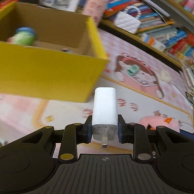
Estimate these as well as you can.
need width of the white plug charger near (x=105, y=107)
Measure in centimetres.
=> 2.4
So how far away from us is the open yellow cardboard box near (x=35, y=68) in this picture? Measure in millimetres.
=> 188
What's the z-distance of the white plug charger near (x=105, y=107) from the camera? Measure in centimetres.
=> 13.2
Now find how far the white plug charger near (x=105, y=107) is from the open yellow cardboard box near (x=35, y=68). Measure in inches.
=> 5.3
